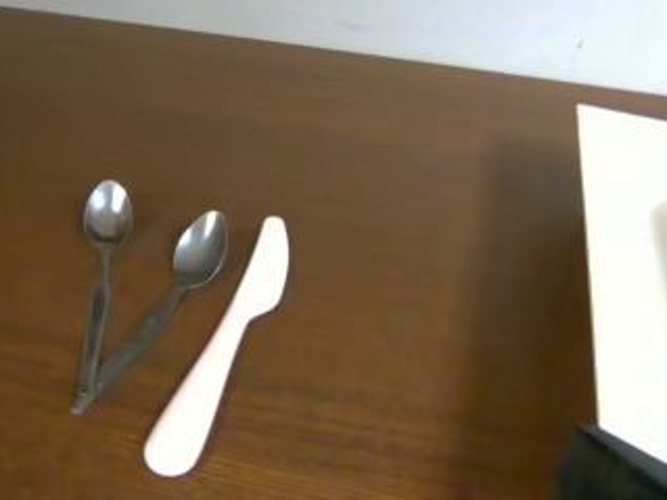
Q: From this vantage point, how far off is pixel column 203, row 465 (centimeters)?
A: I'd say 27.2 centimeters.
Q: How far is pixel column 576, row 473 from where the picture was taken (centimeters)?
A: That's 9.7 centimeters.
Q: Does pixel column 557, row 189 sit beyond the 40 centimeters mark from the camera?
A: Yep
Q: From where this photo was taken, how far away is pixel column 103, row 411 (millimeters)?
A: Somewhere near 283 millimeters.
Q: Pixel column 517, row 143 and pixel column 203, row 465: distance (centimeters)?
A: It comes to 34.8 centimeters.
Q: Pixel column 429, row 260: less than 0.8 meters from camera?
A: Yep
